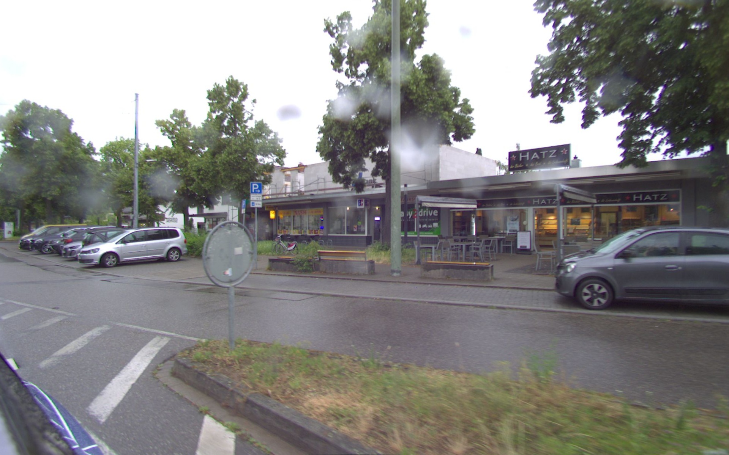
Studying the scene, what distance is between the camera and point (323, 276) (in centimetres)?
1204

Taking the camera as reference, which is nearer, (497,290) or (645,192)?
(497,290)

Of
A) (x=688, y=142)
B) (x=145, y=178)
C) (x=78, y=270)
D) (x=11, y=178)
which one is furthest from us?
(x=11, y=178)

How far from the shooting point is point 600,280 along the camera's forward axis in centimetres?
708

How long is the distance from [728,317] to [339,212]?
25.3 metres

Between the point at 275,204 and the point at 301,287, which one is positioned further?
the point at 275,204

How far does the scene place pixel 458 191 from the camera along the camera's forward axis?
809 inches

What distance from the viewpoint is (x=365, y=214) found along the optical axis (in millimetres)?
26671

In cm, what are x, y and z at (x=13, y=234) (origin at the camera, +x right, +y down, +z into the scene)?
(-4595, 110, 5038)

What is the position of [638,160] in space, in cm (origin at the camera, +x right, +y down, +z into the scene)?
(965, -219, 1309)

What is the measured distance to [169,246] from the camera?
18.0m

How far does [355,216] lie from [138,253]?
17.7m

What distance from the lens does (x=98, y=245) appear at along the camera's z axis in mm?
16198

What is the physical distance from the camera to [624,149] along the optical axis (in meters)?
13.5

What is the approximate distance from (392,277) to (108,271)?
11685mm

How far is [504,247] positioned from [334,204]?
13.1 meters

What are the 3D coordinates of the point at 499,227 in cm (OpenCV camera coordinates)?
(976, 9, 2638)

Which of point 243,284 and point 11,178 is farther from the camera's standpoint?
point 11,178

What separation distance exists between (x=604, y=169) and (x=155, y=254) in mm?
20079

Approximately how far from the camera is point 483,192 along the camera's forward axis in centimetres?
2088

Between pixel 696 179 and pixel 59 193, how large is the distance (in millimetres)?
45916

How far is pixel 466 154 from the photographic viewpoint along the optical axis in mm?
24827

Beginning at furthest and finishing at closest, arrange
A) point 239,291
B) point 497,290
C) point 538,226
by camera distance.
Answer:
point 538,226 > point 239,291 > point 497,290
